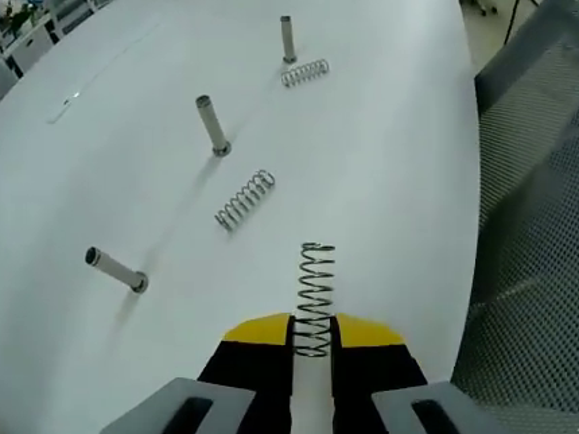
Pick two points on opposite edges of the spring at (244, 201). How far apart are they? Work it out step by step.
Physical span ≈ 5.5 cm
Edge pixels: (221, 225), (271, 174)
Apparent span = √((271 − 221)² + (225 − 174)²) = 71 px
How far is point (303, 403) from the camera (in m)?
0.13
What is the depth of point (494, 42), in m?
1.98
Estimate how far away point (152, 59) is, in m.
0.35
